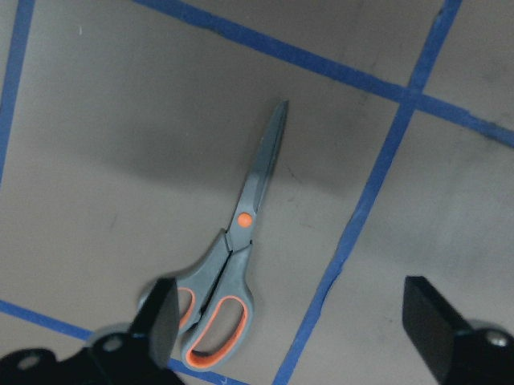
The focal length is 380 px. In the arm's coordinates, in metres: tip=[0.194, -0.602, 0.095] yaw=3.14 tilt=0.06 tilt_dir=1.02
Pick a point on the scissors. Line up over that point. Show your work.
Scissors: at (214, 282)
Spot straight below the gripper: (288, 213)
Offset right in the picture ~ -0.051 m
Offset up in the picture ~ -0.048 m
Picture right, in the arm's axes = (cos(yaw), sin(yaw)) = (cos(3.14), sin(3.14)) = (-1.000, 0.002)
Picture up, in the arm's axes = (-sin(yaw), cos(yaw)) = (-0.002, -1.000)
Move = offset right * picture right + offset up * picture up = -0.051 * (-1.000, 0.002) + (-0.048) * (-0.002, -1.000) = (0.051, 0.048) m
Target = tip + move = (0.194, -0.602) + (0.051, 0.048) = (0.245, -0.554) m
Length of the move = sqrt(0.051**2 + 0.048**2) = 0.070 m
Lined up to begin with (within 0.02 m)? 0.070 >= 0.02, so no
